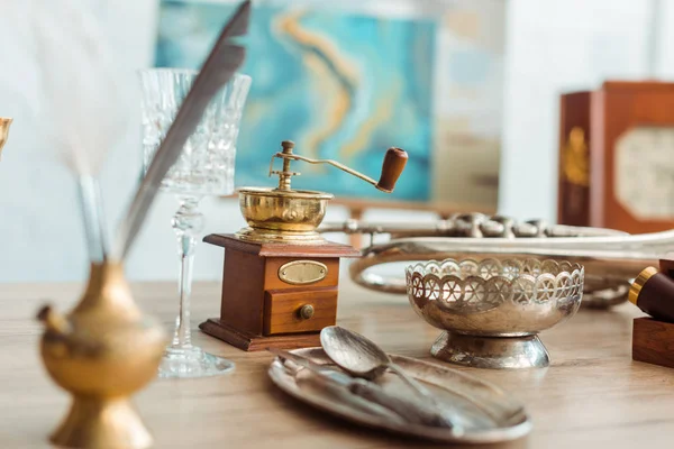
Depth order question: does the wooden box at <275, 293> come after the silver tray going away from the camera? Yes.
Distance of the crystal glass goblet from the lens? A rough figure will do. Approximately 857 mm.
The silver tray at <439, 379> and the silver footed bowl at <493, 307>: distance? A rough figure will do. Just about 102 mm.
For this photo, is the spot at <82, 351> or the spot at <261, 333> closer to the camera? The spot at <82, 351> is the nearer one.
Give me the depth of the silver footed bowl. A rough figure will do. Estimated at 875 mm.
